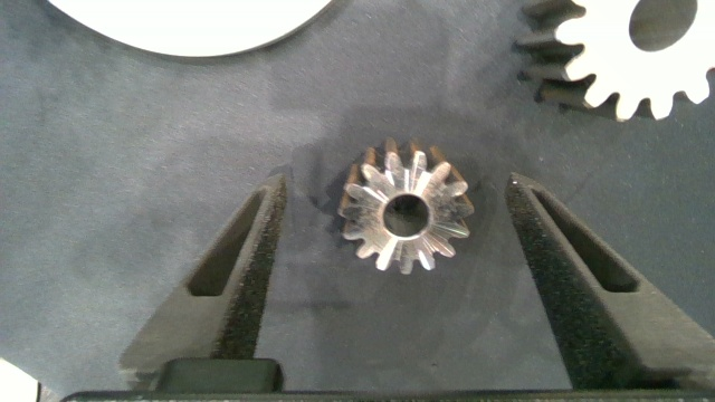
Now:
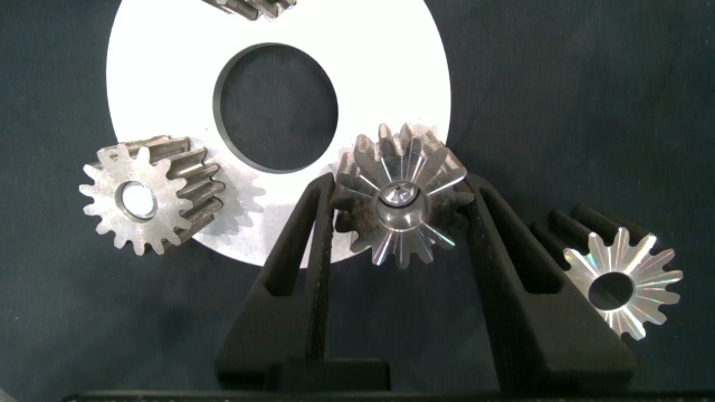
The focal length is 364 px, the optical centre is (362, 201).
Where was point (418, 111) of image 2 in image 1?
out of view
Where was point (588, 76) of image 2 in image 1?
out of view
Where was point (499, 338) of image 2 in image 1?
on the gripper
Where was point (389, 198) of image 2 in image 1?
moved
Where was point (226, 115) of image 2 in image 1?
out of view
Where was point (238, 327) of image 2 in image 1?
on the gripper
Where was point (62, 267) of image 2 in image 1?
out of view
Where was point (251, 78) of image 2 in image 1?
out of view
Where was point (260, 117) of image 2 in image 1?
out of view
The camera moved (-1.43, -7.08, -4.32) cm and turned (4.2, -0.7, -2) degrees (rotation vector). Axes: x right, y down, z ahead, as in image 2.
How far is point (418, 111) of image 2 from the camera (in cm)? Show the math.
In image 1: out of view, so can't triangulate
Depth by eye ≈ 14.2 cm
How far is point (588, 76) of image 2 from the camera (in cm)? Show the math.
In image 1: out of view, so can't triangulate
Depth by eye ≈ 13.9 cm
